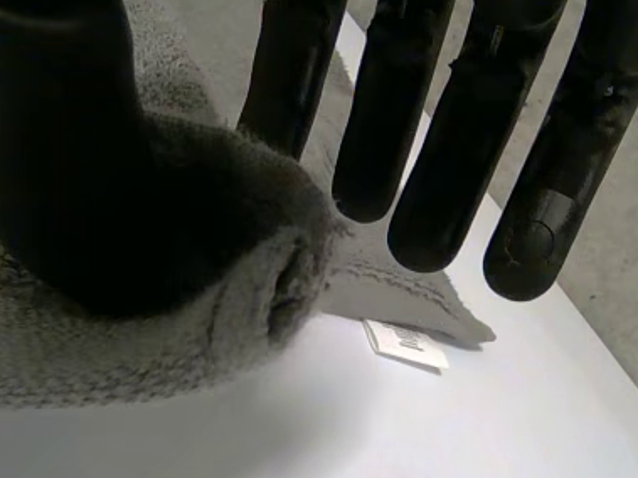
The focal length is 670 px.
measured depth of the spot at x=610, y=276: 24.4in.
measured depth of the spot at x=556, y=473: 11.5in.
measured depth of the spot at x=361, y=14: 27.8in.
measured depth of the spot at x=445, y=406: 9.6in.
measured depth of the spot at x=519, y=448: 10.9in.
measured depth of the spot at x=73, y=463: 4.9in.
